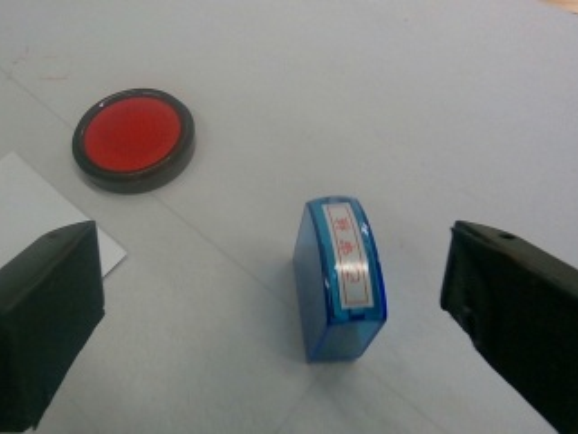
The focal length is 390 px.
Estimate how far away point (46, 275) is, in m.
0.072
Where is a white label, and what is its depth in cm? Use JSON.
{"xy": [353, 264], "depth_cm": 12.7}
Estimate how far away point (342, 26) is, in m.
0.282
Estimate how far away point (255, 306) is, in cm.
18.1
